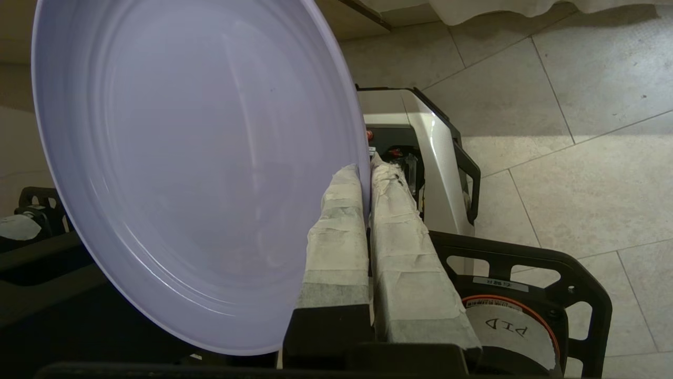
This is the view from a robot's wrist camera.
(1) How far away does pixel 533,330 sit from the point where this was shot?
Solution: approx. 23.7 cm
(2) So how far away from us is pixel 575,236 in this picture?
Solution: approx. 98.7 cm
(3) what's the real distance pixel 533,330 to pixel 593,192
Solution: approx. 91.4 cm
(4) How far apart, point to point, are pixel 501,183 and pixel 550,100?
Solution: approx. 26.3 cm
(5) From the viewpoint of this shot, is pixel 615,278 under 50 cm away? Reply YES or NO.
Solution: NO
(6) Depth reading at pixel 593,192?
Solution: approx. 93.9 cm
(7) What's the depth to pixel 501,183?
Solution: approx. 103.2 cm
(8) Determine the distance from pixel 615,278 to pixel 575,236.
Solution: approx. 16.4 cm
